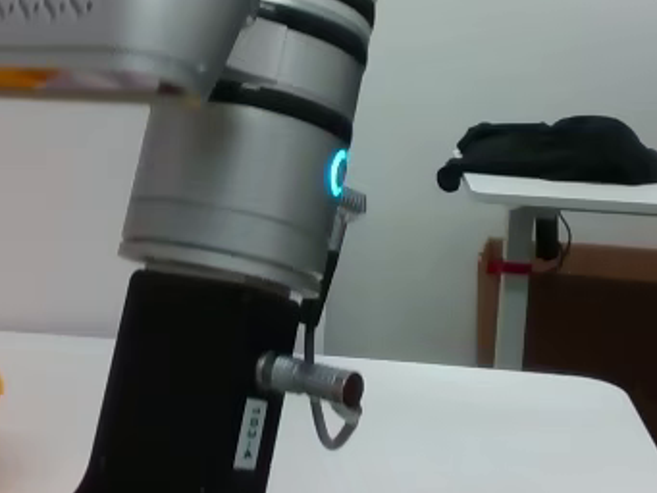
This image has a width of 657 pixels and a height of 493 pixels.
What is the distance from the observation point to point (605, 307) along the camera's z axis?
8.231 ft

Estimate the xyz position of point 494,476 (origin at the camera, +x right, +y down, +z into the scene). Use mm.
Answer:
(85, 119, 620)

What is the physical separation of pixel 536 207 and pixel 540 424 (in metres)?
1.56

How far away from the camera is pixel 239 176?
330 millimetres

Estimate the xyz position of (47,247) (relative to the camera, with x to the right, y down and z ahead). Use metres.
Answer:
(-0.198, 0.001, 0.823)

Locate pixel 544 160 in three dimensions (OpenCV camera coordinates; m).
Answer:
(0.391, -0.156, 2.144)

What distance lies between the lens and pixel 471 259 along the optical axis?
9.156 ft

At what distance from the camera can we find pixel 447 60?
269.1cm

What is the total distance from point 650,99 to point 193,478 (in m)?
2.52

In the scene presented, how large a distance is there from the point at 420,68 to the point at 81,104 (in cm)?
196.5

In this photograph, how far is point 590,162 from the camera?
6.896ft

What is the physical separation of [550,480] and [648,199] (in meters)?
1.50

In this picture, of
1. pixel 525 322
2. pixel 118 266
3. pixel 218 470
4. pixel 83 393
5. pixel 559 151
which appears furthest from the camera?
pixel 525 322

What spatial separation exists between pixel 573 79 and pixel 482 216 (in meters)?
0.38

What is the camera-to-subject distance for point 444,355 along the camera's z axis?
112.43 inches

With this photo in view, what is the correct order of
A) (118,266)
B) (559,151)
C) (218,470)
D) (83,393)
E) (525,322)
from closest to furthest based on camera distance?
(218,470), (83,393), (118,266), (559,151), (525,322)

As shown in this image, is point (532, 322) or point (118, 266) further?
point (532, 322)

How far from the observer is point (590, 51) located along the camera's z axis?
2670 mm

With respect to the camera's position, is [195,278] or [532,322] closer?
[195,278]

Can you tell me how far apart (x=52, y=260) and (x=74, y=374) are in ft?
0.38

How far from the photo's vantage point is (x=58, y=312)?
2.732ft

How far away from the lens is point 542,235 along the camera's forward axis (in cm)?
233.8

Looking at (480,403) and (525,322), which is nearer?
(480,403)
